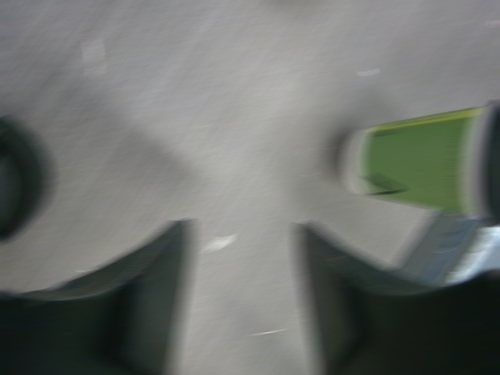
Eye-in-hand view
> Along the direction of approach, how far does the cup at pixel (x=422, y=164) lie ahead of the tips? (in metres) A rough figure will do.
0.07 meters
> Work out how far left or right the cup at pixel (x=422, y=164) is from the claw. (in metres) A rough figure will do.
Right 0.12 meters
